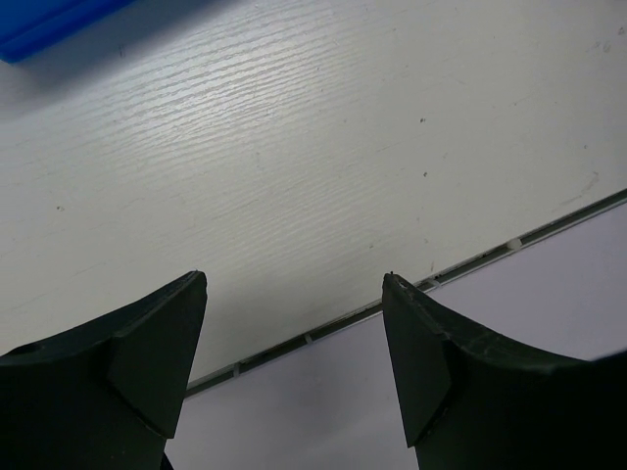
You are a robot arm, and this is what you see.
I need the approach-axis distance from the fingertips to the blue tray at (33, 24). [cm] Round it. Write numbers in words.
Thirteen centimetres
Determine if the blue tray is positioned left of the end effector. (yes/no)
Yes
